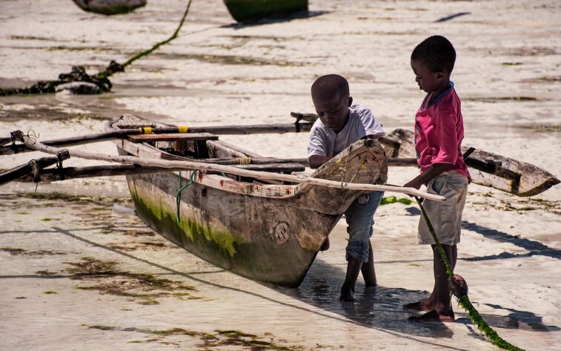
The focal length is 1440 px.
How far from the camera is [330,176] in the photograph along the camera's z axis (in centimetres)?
789

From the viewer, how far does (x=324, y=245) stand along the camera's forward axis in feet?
30.3

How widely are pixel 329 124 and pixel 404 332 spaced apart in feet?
4.24

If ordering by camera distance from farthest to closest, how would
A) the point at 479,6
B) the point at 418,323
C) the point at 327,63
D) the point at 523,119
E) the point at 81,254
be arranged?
the point at 479,6, the point at 327,63, the point at 523,119, the point at 81,254, the point at 418,323

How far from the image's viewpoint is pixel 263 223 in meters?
9.09

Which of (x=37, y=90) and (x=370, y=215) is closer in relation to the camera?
(x=370, y=215)

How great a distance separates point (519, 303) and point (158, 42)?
76.1ft

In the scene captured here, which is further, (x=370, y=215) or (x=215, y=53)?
(x=215, y=53)

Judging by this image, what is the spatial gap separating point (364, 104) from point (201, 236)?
1147 cm

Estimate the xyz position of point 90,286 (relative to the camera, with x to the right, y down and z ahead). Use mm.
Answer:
(-1244, 724, 9433)

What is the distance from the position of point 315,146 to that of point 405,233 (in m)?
4.12

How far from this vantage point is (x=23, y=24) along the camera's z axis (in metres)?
35.2

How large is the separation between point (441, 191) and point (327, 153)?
103cm

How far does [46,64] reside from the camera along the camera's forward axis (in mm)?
27904

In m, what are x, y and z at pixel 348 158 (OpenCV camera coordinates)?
(0.36, -0.09, 7.60)

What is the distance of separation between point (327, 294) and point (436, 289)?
3.88 feet

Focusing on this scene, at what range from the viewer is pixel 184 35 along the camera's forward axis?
3276 cm

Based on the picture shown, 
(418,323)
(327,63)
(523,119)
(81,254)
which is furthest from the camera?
(327,63)

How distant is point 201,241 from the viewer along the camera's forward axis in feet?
34.5

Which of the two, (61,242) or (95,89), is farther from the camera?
(95,89)

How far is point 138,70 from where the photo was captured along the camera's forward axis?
27.1 meters

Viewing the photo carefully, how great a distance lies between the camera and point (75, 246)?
37.1ft

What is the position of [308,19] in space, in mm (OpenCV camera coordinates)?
(684, -3778, 34905)
